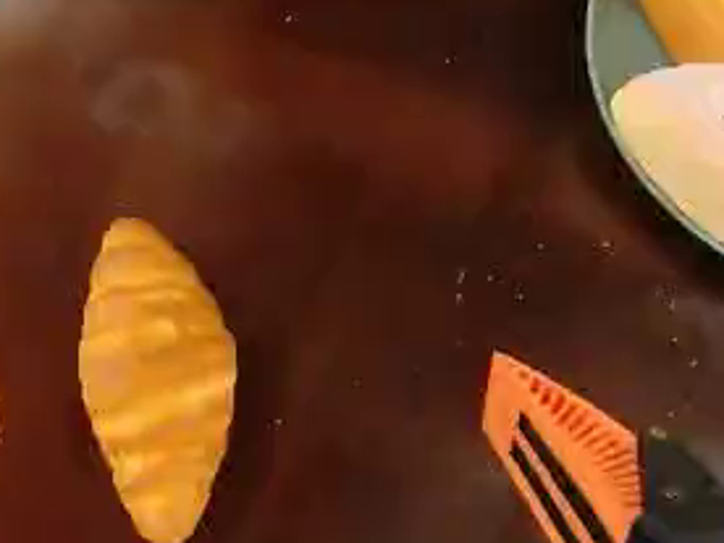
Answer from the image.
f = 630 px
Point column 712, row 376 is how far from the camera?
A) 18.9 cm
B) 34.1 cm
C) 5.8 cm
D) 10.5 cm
B

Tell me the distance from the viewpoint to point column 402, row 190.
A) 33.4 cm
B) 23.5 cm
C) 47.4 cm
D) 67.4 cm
A

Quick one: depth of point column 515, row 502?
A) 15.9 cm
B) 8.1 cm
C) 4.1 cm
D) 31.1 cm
D

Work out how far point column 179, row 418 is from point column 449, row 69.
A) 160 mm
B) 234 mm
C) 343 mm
B

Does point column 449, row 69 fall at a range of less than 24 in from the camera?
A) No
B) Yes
B

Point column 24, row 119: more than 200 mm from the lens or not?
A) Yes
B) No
A

